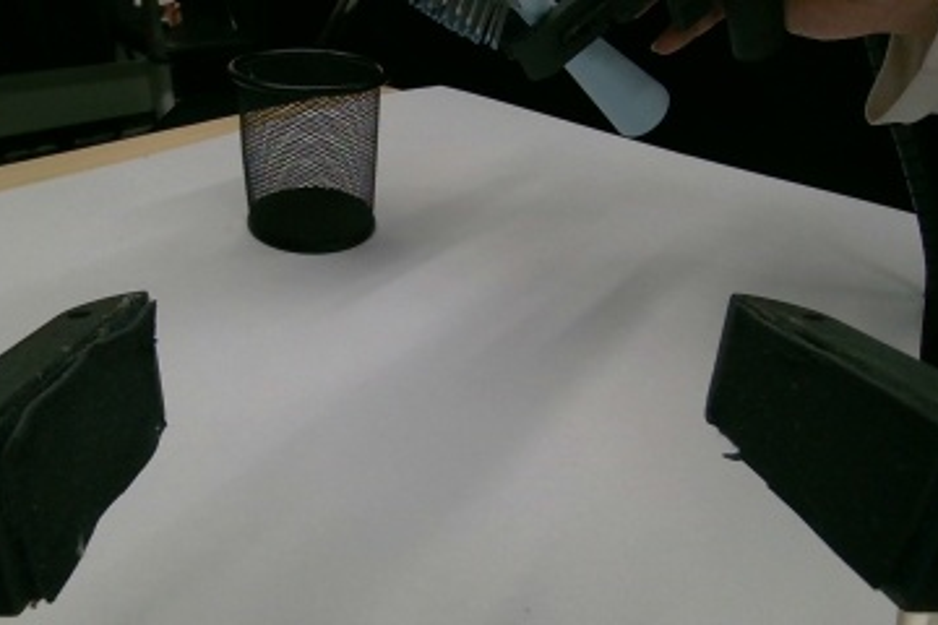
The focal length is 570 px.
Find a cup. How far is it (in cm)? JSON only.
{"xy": [308, 89], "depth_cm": 28.5}
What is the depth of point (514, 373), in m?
0.27
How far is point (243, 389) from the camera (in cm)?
24.8
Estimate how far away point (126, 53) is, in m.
1.71
